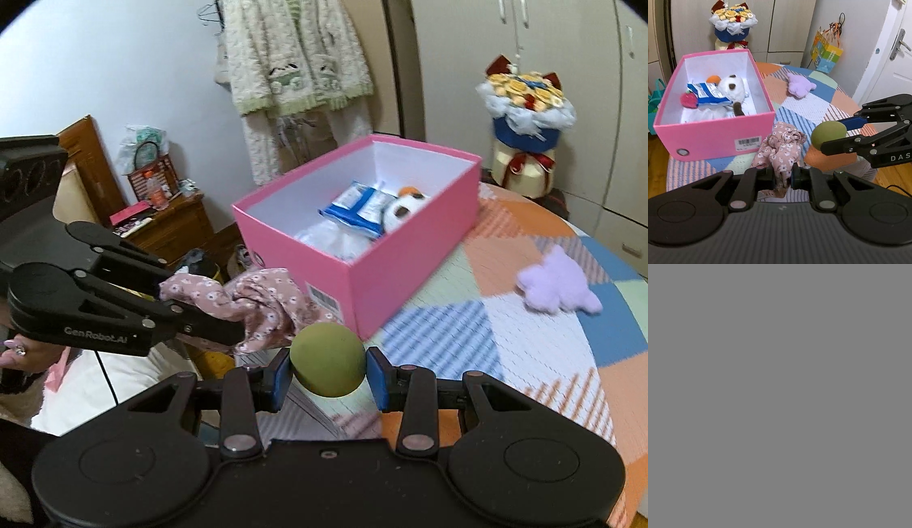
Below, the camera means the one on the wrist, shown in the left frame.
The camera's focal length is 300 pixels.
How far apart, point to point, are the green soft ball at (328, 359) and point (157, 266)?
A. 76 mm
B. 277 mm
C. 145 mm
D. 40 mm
C
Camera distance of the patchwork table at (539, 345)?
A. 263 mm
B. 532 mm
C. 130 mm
A
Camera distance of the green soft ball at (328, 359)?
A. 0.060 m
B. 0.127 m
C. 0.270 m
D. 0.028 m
B
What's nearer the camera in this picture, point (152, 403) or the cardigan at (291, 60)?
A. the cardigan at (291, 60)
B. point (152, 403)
B
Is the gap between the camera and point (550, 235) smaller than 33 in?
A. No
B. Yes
B
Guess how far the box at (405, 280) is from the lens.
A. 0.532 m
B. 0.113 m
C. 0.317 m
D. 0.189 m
C
